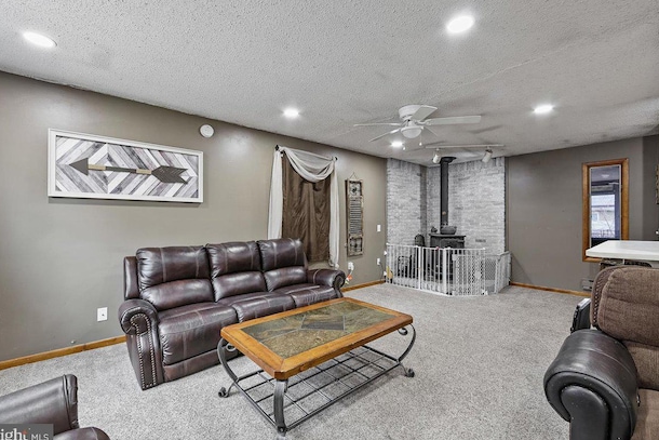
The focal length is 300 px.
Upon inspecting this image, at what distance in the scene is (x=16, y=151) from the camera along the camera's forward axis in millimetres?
2568

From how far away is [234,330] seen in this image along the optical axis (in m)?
2.09

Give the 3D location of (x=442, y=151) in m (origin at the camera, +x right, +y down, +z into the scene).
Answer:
(2.06, -1.25, 5.49)

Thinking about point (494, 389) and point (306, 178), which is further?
point (306, 178)

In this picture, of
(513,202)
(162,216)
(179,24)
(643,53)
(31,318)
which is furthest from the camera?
(513,202)

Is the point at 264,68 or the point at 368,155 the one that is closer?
the point at 264,68

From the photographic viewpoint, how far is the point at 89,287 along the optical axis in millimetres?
2914

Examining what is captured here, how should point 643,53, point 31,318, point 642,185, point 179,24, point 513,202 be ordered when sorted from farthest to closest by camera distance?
point 513,202 → point 642,185 → point 31,318 → point 643,53 → point 179,24

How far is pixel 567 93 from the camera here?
9.71ft

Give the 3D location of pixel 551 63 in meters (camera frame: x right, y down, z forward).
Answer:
(1.75, -1.24, 2.38)

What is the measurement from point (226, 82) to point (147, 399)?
263 centimetres

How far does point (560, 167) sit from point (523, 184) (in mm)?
611

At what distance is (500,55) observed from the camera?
2.27 meters

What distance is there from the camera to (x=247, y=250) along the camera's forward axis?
3.51 m

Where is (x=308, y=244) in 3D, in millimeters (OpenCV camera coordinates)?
(-334, 391, 4701)

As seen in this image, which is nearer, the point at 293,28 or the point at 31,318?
the point at 293,28

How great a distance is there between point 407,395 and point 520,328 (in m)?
2.12

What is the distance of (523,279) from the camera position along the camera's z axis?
5722 mm

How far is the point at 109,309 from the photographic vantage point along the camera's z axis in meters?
3.02

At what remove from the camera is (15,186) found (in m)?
2.57

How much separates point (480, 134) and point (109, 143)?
4674 millimetres

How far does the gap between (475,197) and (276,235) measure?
4.42 meters

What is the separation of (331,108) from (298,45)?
1.27 meters
